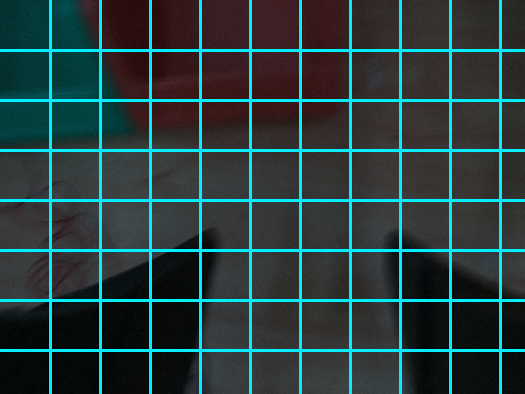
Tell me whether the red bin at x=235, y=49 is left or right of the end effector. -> To reach the red bin at x=235, y=49, the hand has to go left.
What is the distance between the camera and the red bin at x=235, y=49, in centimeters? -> The range from the camera to the red bin at x=235, y=49 is 23.8 centimeters.
